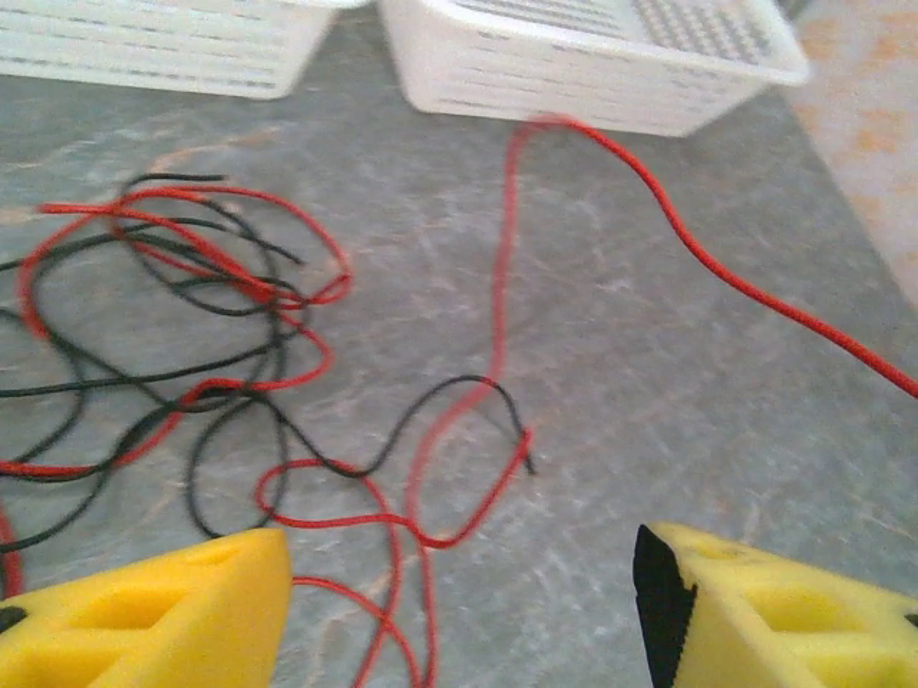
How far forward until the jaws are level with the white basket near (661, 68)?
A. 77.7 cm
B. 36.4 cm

B. 36.4 cm

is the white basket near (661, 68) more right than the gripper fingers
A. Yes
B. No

A. Yes

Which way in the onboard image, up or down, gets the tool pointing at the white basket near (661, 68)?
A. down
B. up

B. up

